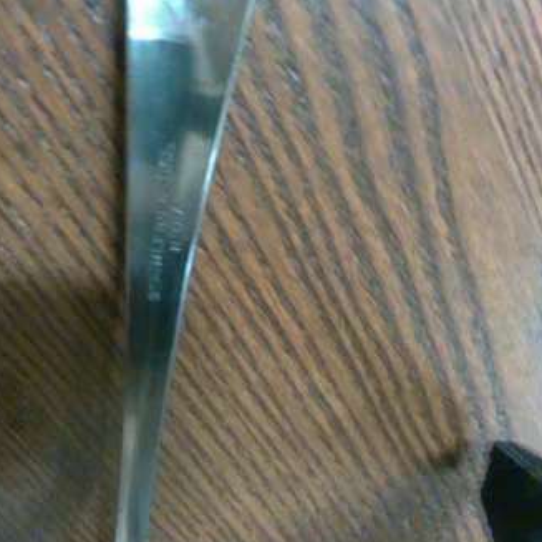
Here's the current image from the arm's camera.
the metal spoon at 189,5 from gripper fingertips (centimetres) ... 7.4
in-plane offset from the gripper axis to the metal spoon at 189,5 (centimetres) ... 0.4 left / 7.3 up
